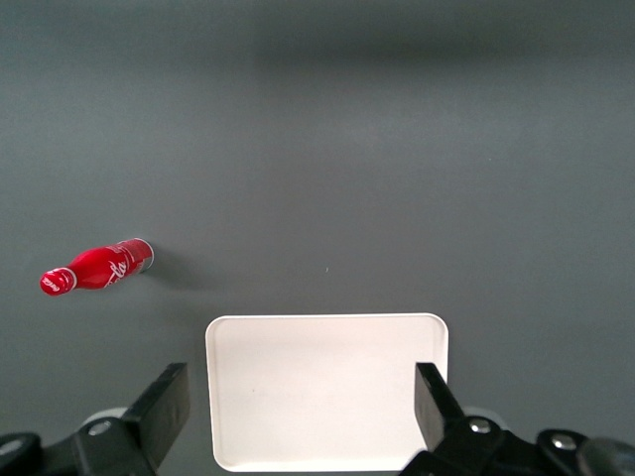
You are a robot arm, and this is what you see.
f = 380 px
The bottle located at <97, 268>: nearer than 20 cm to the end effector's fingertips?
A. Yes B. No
B.
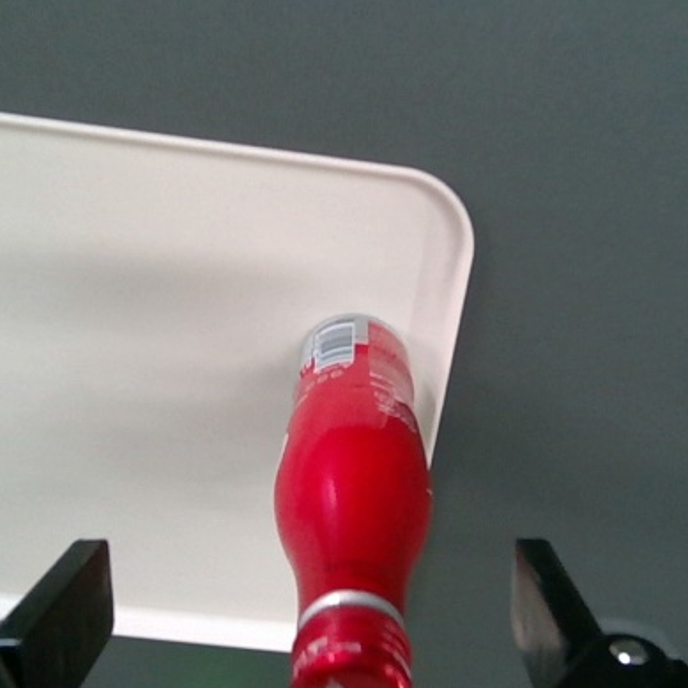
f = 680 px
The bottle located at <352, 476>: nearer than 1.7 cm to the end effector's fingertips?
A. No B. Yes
A.
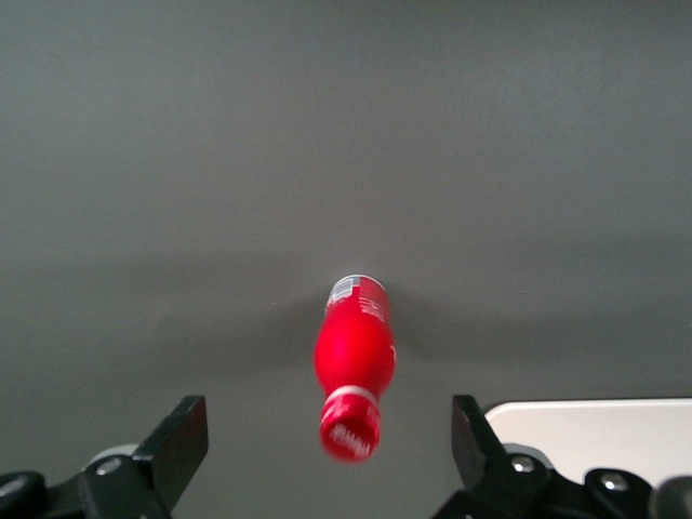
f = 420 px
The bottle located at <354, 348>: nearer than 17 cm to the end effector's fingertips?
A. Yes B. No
A.
